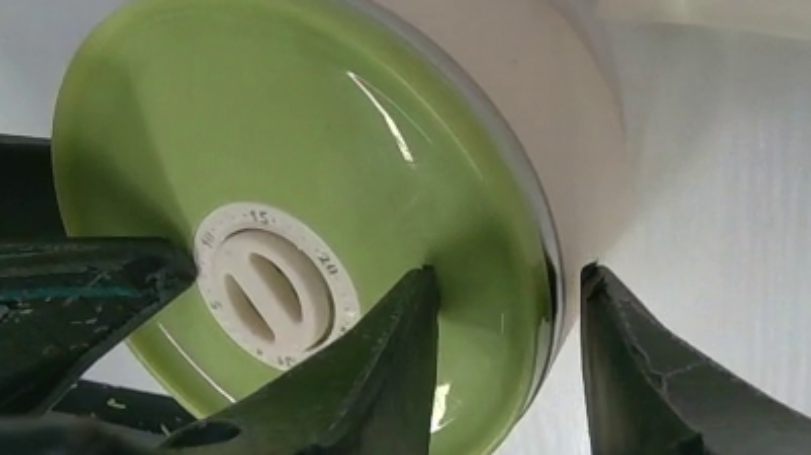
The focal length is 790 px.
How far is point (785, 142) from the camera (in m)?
0.183
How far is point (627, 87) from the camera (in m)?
0.191
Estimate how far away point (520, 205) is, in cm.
13.7
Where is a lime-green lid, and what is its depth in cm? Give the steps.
Location: (237, 92)
Opposite edges: (92, 34), (546, 349)
Apparent span = √((546 - 92)² + (349 - 34)²) = 553 px
True span ≈ 10.7 cm
Depth = focal length × true span / apparent span = 790 × 10.7 / 553 = 15.3 cm
